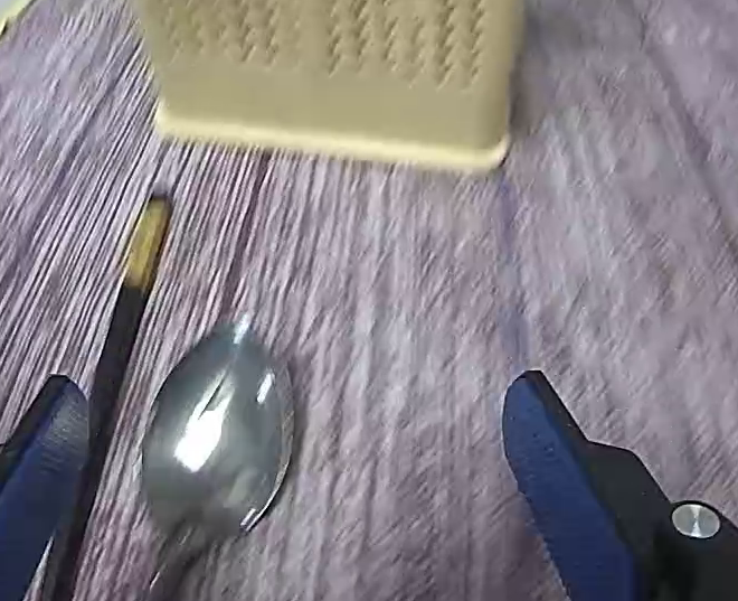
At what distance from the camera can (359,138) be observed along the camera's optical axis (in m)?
0.231

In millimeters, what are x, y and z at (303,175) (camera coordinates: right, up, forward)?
(-22, 43, 232)

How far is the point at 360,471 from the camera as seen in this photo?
16.6cm

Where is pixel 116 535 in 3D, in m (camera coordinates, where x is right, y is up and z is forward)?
(-0.059, -0.058, 0.152)

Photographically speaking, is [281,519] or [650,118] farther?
[650,118]

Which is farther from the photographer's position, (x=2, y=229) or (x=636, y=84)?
(x=636, y=84)

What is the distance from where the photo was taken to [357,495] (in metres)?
0.162

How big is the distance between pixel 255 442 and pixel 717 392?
127 millimetres

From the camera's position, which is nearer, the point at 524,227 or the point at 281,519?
the point at 281,519

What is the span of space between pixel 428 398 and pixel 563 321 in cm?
4.7

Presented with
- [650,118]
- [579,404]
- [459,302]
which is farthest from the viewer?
[650,118]

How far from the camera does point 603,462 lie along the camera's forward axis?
0.091 metres

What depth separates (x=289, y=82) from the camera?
0.217 metres

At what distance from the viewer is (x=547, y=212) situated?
0.221 meters

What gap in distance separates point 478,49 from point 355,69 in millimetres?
40

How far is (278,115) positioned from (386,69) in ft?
0.145

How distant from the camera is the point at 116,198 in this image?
224 millimetres

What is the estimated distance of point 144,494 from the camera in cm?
15.6

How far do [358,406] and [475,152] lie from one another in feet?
0.328

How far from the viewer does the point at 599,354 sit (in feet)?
0.614

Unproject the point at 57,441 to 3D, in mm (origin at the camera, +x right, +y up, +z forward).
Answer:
(-47, -23, 97)

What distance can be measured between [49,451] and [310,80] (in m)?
0.156

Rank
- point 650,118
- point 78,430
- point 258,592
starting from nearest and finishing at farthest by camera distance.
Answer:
1. point 78,430
2. point 258,592
3. point 650,118
